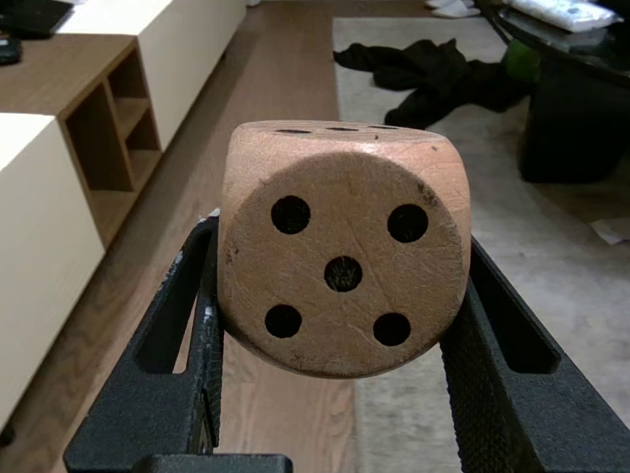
By my estimate, point column 601, row 188 is 1.27 m from the camera.
For point column 267, row 384 versus point column 217, row 153, the deeper object is point column 217, row 153.
The segment joining point column 523, row 76 and point column 462, row 16 has a length of 0.85 m.
